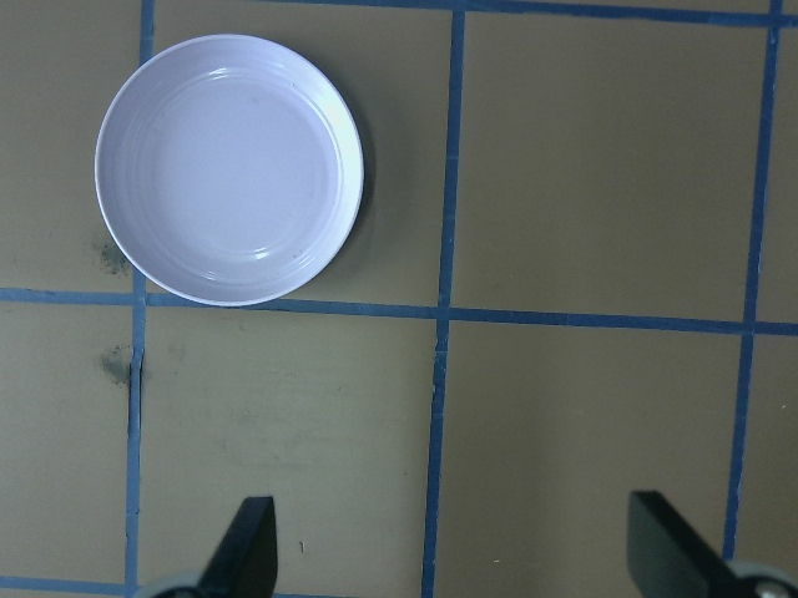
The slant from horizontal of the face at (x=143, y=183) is 21 degrees.
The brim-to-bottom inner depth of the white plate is 22 millimetres.
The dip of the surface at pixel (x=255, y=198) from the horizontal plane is 0 degrees.
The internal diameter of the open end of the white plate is 189 millimetres.
